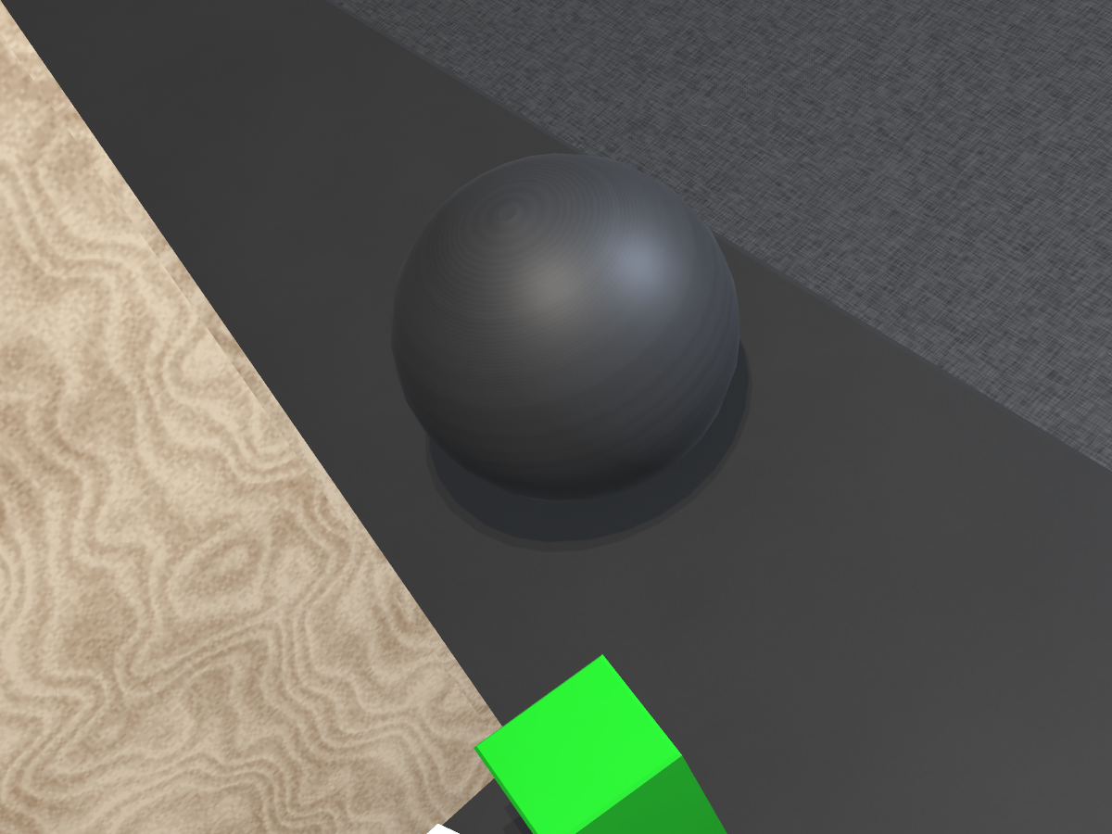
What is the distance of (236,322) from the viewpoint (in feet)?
1.744

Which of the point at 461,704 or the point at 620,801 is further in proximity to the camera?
the point at 461,704

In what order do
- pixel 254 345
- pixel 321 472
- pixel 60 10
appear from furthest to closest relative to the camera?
pixel 60 10 > pixel 254 345 > pixel 321 472

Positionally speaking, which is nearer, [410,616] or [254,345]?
[410,616]

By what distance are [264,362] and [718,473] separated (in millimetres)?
125

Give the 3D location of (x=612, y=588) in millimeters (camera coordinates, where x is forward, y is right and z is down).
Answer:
(447, 12, 36)

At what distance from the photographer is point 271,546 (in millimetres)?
357

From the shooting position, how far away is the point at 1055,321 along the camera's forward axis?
1.421 m

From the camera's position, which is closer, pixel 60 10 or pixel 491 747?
pixel 491 747

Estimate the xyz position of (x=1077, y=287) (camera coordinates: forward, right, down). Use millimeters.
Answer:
(1432, 346, -86)

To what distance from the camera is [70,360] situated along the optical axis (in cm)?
31.3

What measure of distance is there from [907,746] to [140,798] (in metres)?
0.141

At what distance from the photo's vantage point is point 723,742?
1.366 feet

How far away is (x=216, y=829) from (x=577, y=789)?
0.066 metres

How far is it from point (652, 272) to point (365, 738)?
10.4 cm

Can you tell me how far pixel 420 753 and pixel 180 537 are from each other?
0.284 feet

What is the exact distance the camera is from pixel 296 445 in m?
0.360

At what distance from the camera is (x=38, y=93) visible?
0.288 m

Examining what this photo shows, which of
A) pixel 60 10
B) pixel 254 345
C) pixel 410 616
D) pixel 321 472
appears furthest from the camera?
pixel 60 10

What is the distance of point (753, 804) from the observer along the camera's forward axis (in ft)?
1.333

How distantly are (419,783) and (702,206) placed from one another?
1202mm

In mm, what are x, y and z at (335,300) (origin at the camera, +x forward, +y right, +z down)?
(525, -54, -28)

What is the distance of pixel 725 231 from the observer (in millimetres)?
1565
